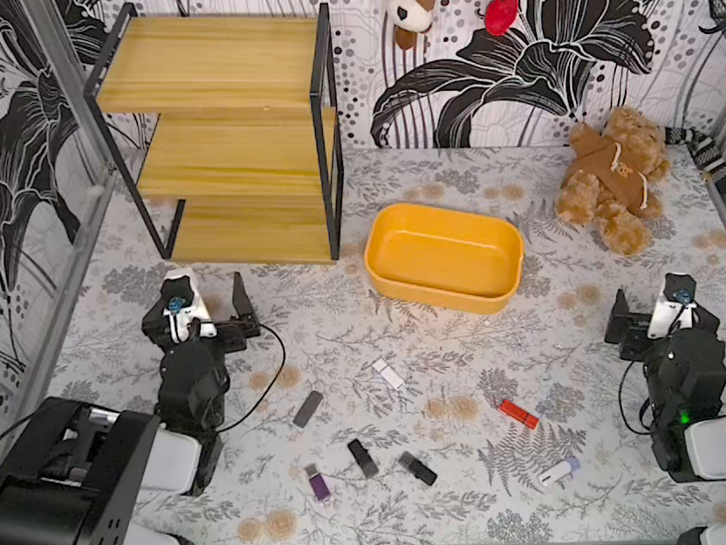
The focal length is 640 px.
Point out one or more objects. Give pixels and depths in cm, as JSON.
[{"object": "white lilac usb flash drive", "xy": [562, 470], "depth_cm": 85.1}, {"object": "grey usb flash drive", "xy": [311, 405], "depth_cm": 92.2}, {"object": "red usb flash drive", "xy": [514, 410], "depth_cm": 90.3}, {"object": "black usb flash drive", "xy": [356, 448], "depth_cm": 87.4}, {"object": "purple usb flash drive", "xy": [318, 481], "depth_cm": 84.7}, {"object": "dark brown usb flash drive", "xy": [407, 459], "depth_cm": 86.3}]
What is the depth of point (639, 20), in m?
1.06
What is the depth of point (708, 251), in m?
1.09
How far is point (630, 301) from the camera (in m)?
1.02
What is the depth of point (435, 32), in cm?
108.8
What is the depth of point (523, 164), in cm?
122.2
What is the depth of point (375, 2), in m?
1.04
